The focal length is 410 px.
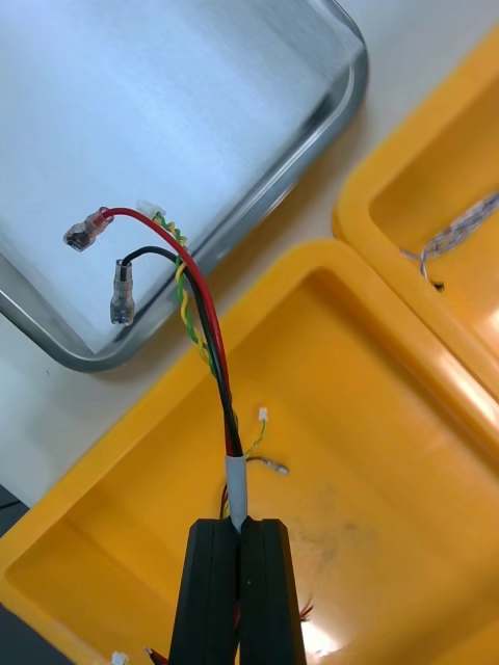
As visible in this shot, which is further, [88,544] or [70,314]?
[88,544]

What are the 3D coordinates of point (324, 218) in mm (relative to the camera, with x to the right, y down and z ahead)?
(54, -73, 263)

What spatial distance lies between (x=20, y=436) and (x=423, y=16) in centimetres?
38.9

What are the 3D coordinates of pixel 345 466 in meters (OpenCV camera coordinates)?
(0.075, 0.096, 0.294)

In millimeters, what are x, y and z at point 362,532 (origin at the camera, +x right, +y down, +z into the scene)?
(91, 150, 305)

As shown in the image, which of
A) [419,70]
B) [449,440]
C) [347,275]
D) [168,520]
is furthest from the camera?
[168,520]

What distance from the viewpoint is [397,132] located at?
0.189m

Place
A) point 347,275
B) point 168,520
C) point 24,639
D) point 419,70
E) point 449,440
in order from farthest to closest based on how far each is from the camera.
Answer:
point 24,639, point 168,520, point 449,440, point 419,70, point 347,275

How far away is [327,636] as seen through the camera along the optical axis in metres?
0.326

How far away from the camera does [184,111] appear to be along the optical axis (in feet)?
0.816

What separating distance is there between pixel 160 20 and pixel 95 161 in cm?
9.0

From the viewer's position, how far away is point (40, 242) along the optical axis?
270mm

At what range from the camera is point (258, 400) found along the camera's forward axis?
11.30 inches

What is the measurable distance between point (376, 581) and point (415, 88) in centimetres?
34.6

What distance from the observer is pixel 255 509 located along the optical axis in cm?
30.5

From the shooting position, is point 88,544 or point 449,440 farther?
point 88,544

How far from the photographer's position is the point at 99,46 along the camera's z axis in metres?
0.244

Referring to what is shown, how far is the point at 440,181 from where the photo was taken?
0.253 m

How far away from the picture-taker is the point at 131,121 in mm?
251

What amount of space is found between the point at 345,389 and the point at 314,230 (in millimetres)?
109

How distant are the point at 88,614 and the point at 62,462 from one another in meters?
0.105

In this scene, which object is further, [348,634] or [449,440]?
[348,634]

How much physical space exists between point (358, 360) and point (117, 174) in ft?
0.648
